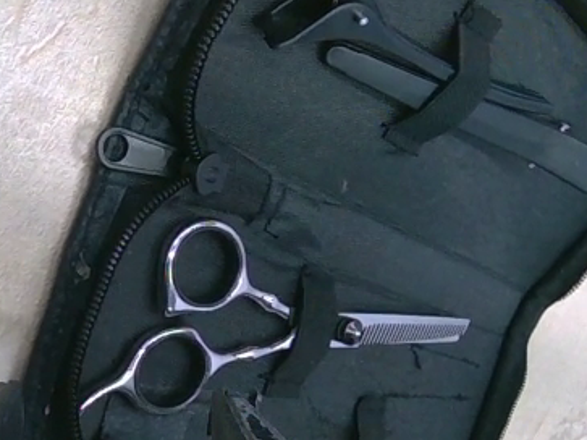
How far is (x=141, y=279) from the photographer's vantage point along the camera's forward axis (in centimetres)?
17.3

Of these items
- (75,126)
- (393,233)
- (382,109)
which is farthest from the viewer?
(393,233)

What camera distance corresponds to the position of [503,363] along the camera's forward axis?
306 millimetres

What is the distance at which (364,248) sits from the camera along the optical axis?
232 millimetres

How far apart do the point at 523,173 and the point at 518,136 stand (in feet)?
0.113

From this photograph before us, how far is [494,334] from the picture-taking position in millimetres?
301

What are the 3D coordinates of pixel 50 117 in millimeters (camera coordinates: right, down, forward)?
(-56, -24, 156)

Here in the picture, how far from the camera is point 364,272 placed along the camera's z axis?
0.235m

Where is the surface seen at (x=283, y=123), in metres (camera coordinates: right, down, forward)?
(-0.004, -0.025, 0.191)

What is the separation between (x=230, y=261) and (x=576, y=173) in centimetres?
12.0

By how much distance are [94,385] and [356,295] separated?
0.098 m

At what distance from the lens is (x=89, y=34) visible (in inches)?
6.28

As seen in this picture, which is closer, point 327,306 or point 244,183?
point 244,183

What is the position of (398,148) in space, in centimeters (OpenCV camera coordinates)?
(3.0, -2.1, 22.1)

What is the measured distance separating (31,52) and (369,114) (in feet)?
0.317

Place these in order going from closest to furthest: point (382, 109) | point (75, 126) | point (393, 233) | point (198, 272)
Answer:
point (75, 126) → point (198, 272) → point (382, 109) → point (393, 233)

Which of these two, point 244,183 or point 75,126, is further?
point 244,183

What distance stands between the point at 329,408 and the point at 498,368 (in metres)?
0.100

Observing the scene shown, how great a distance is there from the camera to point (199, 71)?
0.162m

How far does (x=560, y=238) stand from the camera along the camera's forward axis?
29.8cm

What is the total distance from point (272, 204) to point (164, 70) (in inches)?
2.06

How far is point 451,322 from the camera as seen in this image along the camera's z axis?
0.884ft

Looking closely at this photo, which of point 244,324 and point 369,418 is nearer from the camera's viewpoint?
point 244,324
